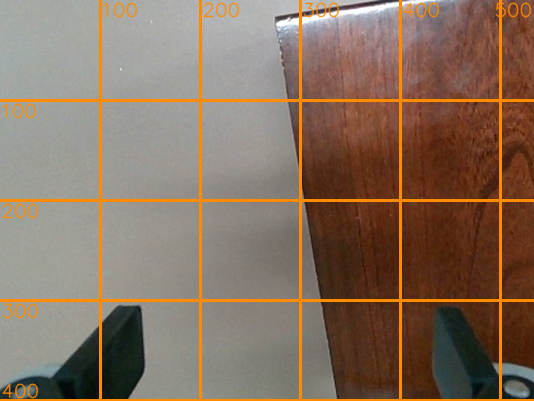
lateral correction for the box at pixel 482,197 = right
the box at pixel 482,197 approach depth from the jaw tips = 195 millimetres
